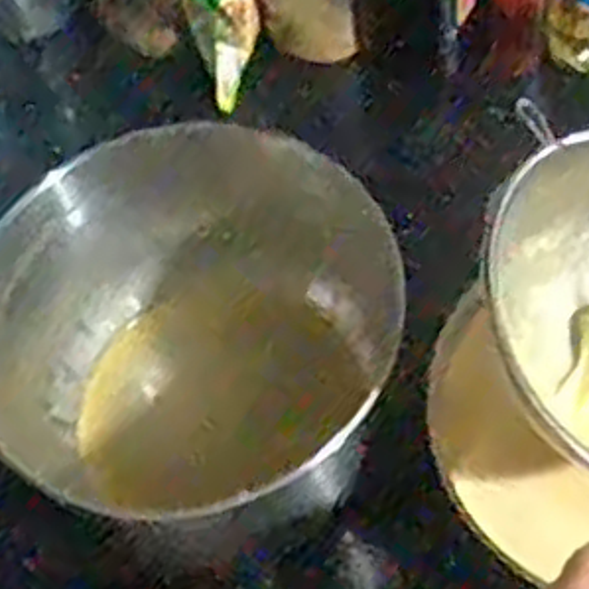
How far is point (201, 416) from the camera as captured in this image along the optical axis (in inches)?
29.46

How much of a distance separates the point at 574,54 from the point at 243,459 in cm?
35.4

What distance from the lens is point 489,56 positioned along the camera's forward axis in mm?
798

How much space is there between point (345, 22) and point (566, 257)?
313 mm

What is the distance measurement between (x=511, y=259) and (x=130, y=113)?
0.40 meters

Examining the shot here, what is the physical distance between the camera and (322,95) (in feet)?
2.83

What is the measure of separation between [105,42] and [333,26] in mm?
170

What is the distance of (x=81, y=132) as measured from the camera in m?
0.89

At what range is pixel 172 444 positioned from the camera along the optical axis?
75.5 centimetres

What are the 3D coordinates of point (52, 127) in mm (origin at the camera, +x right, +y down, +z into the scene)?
(-182, -127, 893)

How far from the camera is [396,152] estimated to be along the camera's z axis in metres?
0.88

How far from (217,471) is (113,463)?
0.215ft

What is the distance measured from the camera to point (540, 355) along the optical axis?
58.2 cm

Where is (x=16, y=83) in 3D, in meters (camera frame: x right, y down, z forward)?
(-0.205, -0.157, 0.879)

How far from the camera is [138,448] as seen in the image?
75.7 cm

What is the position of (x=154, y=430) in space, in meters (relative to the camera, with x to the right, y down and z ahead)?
(-0.086, 0.084, 0.754)

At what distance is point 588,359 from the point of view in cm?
55.2
